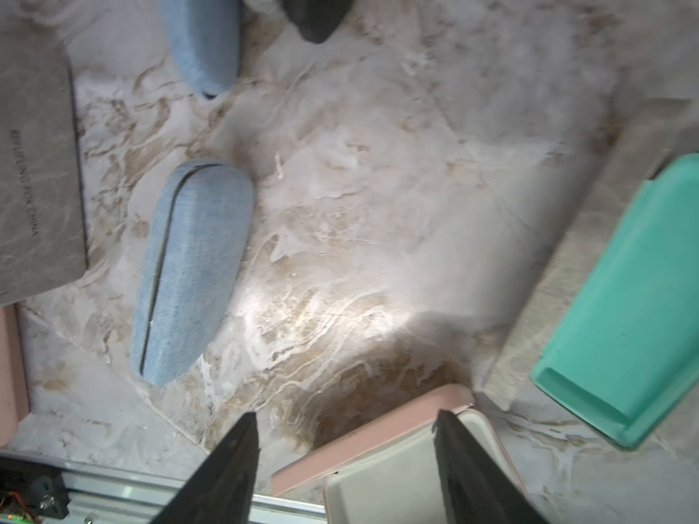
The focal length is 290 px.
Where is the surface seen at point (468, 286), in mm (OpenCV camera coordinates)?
(87, 17, 216)

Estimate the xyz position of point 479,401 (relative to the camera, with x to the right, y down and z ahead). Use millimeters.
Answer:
(106, 107, 241)

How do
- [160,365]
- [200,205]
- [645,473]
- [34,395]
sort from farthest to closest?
1. [34,395]
2. [645,473]
3. [160,365]
4. [200,205]

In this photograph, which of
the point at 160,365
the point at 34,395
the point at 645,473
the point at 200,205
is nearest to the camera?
the point at 200,205

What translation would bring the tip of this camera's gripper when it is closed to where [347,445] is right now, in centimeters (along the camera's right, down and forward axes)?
(-0.2, 6.8, 10.8)

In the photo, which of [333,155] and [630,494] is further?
[630,494]

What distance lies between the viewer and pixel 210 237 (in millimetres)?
177

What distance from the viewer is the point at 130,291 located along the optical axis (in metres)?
0.256

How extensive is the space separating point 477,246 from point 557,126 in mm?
81

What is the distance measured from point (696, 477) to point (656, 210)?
0.215 metres

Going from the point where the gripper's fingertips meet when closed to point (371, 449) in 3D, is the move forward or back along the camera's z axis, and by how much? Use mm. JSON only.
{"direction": "forward", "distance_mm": 101}

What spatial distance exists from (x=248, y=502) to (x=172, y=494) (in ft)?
1.113

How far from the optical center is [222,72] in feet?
0.544

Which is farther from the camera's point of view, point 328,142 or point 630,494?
point 630,494

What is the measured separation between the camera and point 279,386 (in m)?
0.264

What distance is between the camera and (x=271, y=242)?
22.6 centimetres

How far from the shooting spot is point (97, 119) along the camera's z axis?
0.712 feet

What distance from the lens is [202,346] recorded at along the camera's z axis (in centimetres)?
22.7

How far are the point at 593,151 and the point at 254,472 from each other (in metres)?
0.236

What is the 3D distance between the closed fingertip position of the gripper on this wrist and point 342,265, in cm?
13.7

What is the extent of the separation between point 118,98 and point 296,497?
0.363 meters

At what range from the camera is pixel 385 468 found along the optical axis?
267 millimetres

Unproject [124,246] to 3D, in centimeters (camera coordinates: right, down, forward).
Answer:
(-18.7, -1.2, 24.4)

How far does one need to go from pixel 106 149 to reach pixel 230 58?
0.130 m

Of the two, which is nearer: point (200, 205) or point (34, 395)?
point (200, 205)

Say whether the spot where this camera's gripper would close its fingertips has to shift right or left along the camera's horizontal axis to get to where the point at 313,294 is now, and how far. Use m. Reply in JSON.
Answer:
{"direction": "left", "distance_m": 0.029}

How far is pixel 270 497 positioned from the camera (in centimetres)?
30.6
